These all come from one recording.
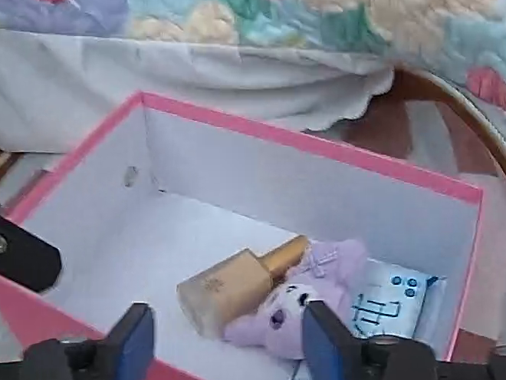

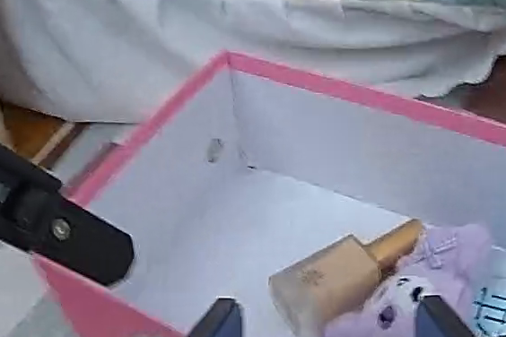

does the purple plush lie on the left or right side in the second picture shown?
right
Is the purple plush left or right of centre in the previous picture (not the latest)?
right
